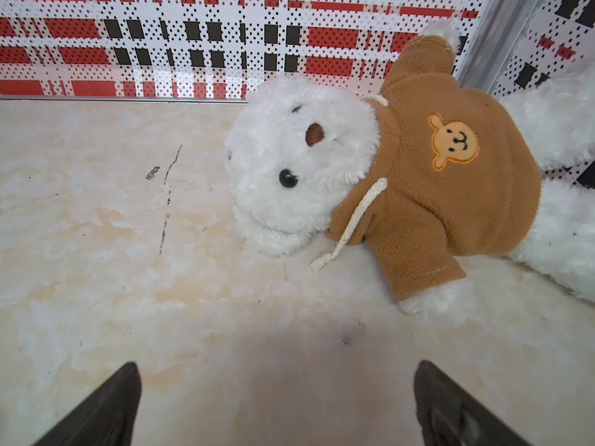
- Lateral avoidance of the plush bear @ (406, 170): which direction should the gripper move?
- Left.
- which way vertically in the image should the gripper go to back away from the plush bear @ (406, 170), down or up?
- Down.
